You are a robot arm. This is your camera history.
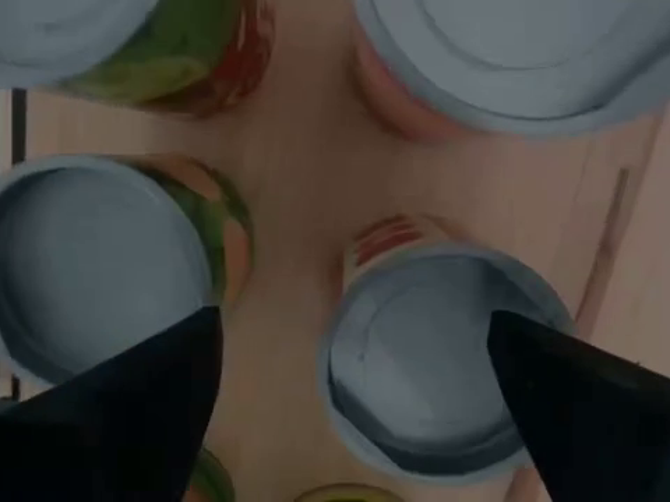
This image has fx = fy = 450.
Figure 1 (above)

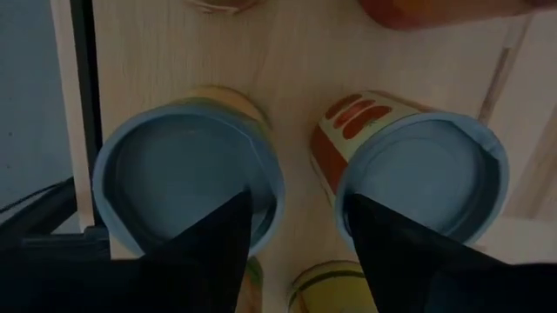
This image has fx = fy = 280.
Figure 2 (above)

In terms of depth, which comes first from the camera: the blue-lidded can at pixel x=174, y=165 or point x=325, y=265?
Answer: The blue-lidded can at pixel x=174, y=165
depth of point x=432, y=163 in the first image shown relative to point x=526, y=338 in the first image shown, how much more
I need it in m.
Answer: 0.068 m
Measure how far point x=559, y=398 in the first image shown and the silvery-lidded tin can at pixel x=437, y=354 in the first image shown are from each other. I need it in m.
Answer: 0.040 m
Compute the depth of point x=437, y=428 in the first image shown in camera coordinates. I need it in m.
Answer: 0.123 m
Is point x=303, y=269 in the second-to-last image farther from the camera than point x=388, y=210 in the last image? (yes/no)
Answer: Yes
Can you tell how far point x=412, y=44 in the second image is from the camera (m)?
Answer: 0.136 m
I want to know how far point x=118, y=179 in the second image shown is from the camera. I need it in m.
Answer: 0.095 m
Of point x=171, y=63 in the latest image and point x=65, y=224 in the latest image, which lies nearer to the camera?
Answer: Point x=171, y=63 in the latest image
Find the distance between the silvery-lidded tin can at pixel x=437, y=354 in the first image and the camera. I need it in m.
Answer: 0.119 m
